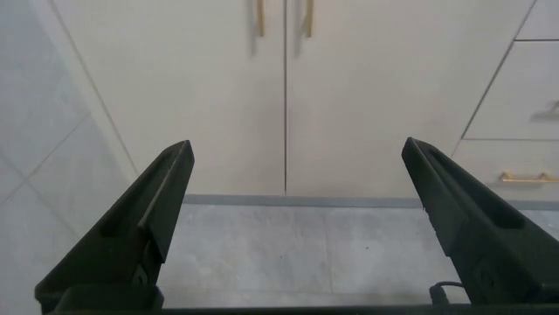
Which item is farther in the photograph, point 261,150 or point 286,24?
point 261,150

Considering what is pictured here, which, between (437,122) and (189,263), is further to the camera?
(189,263)

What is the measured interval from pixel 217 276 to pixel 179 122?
0.399m

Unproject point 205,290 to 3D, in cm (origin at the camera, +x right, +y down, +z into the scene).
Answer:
(-17.7, 32.3, 70.4)

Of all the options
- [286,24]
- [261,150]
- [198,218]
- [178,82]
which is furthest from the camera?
[198,218]

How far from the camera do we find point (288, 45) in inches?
19.99

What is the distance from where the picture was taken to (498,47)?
0.507 meters

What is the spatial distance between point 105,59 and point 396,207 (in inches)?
32.96

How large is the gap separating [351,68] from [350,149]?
8.06 inches

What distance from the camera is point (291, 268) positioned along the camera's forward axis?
0.743m

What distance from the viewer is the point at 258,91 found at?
1.883ft

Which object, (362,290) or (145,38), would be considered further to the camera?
(362,290)

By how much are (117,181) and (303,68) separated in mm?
526

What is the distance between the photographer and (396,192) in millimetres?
780

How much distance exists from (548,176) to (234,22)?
857mm

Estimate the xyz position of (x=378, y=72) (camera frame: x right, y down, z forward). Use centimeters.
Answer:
(19.4, -16.9, 54.1)

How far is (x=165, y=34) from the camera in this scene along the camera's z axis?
1.641 feet

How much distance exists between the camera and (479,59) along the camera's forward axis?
1.712 ft

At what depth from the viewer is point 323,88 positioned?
1.862 ft

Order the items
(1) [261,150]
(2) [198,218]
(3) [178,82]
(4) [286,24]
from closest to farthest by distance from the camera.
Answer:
(4) [286,24] → (3) [178,82] → (1) [261,150] → (2) [198,218]

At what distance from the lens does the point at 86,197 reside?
1.983ft

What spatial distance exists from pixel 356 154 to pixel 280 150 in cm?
18.4

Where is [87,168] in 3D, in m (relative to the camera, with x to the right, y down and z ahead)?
(-0.405, 0.017, 0.604)
